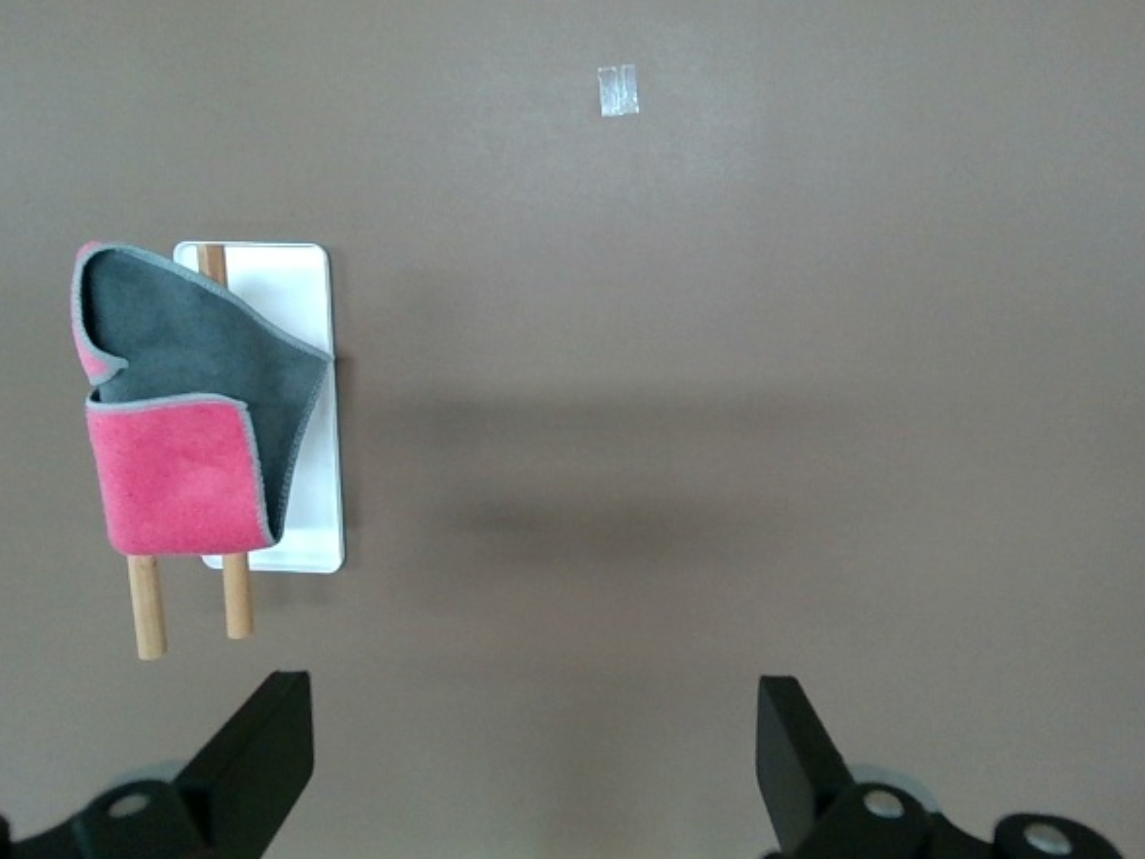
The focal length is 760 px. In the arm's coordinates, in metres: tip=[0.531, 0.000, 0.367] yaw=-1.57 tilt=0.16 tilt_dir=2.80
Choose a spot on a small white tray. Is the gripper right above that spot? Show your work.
Small white tray: at (279, 279)
Where the gripper would land: (600, 362)
Error right in the picture ~ -0.222 m
Error up in the picture ~ 0.060 m
Picture right, in the arm's axes = (cos(yaw), sin(yaw)) = (cos(-1.57), sin(-1.57)) = (0.001, -1.000)
Picture up, in the arm's axes = (-sin(yaw), cos(yaw)) = (1.000, 0.001)
Move = error right * picture right + error up * picture up = -0.222 * (0.001, -1.000) + 0.060 * (1.000, 0.001) = (0.060, 0.222) m
Target = tip + move = (0.531, 0.000) + (0.060, 0.222) = (0.591, 0.222) m
Distance to move = sqrt(0.060**2 + 0.222**2) = 0.230 m
Lined up (within 0.02 m)? 0.230 >= 0.02, so no
